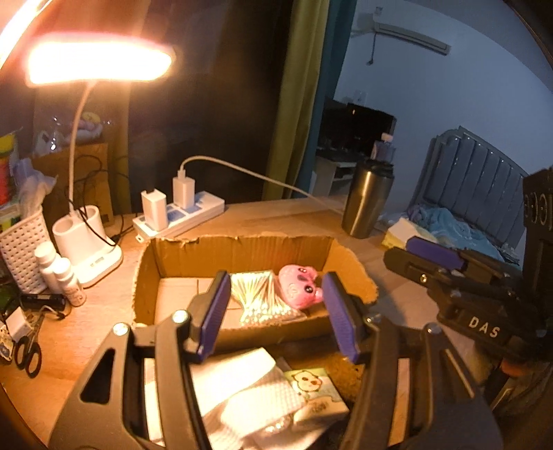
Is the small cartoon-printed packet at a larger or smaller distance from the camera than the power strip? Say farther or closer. closer
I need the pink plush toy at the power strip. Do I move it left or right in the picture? left
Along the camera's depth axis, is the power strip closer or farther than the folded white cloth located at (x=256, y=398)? farther
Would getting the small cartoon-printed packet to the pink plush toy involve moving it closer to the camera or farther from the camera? farther
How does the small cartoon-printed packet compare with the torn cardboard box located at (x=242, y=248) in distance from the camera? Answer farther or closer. closer
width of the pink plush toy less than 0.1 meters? yes
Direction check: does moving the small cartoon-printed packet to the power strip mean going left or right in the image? left
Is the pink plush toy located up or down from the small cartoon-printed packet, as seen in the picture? up
